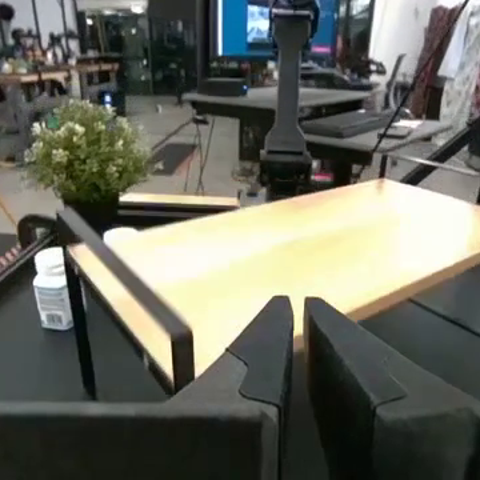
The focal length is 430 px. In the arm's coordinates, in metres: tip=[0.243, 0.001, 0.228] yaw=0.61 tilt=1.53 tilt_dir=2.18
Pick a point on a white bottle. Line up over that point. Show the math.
White bottle: at (54, 286)
Spot straight below the gripper: below the image
Error right in the image: about -0.225 m
Error up in the image: about 0.322 m
Image right, in the arm's axes = (cos(yaw), sin(yaw)) = (cos(0.61), sin(0.61)) = (0.820, 0.573)
Image up, in the arm's axes = (-sin(yaw), cos(yaw)) = (-0.573, 0.820)
Move = error right * image right + error up * image up = -0.225 * (0.820, 0.573) + 0.322 * (-0.573, 0.820) = (-0.369, 0.135) m
Target = tip + move = (0.243, 0.001) + (-0.369, 0.135) = (-0.126, 0.136) m
Distance to move = sqrt((-0.369)^2 + 0.135^2) = 0.393 m
Lined up already (within 0.02 m)? 0.393 >= 0.02, so no
